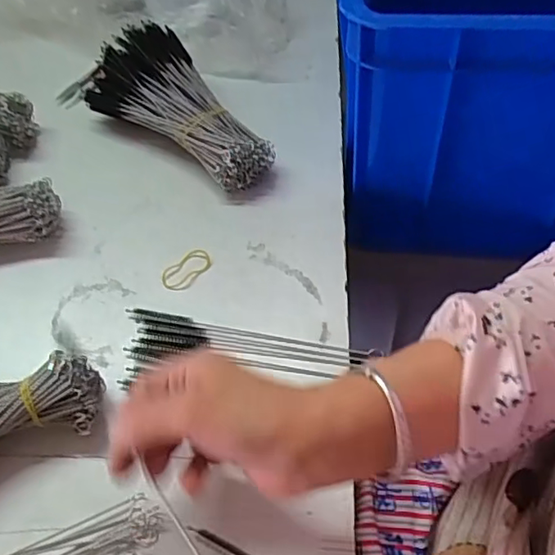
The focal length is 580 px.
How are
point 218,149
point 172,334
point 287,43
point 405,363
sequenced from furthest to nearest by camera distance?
1. point 287,43
2. point 218,149
3. point 172,334
4. point 405,363

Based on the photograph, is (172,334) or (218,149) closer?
(172,334)

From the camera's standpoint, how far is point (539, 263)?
336 mm

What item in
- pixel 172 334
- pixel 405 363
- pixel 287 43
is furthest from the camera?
pixel 287 43

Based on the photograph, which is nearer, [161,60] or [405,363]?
[405,363]

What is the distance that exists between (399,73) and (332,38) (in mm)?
297

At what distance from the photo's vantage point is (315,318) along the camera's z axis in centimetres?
44.3

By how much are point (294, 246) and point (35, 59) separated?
1.457 feet

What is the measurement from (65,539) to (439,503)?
0.785 ft

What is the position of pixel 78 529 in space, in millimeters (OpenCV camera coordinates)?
(-122, 154, 356)

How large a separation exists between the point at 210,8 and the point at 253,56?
66 mm

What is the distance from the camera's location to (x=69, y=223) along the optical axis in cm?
51.8

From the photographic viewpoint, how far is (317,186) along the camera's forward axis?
0.53m

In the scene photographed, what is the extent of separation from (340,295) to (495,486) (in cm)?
17.0

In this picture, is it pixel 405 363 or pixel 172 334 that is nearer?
pixel 405 363

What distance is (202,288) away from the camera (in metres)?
0.47

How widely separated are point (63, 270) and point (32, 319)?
4.8 centimetres

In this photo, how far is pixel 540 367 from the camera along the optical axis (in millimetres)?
300

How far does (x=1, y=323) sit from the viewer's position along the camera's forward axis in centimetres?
46.6

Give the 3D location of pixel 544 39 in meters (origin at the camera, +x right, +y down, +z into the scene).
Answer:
(0.175, -0.156, 0.381)

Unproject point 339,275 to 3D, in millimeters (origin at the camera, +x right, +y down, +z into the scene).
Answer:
(49, -2, 464)

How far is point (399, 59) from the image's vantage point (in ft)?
1.36

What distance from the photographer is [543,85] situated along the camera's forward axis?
1.356 ft
